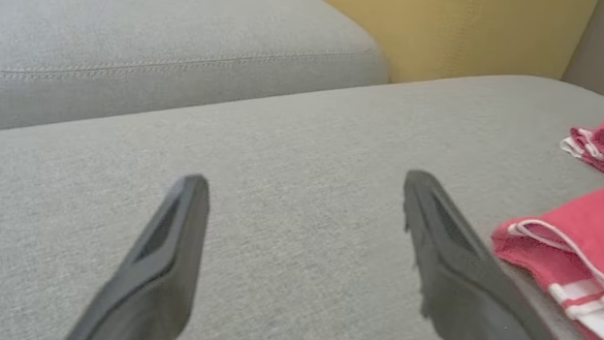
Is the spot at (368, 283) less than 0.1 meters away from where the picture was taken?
No
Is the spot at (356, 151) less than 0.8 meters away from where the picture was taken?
Yes
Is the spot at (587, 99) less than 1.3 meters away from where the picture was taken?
Yes
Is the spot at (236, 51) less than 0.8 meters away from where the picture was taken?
Yes
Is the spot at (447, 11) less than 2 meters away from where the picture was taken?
Yes
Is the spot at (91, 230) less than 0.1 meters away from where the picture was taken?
No
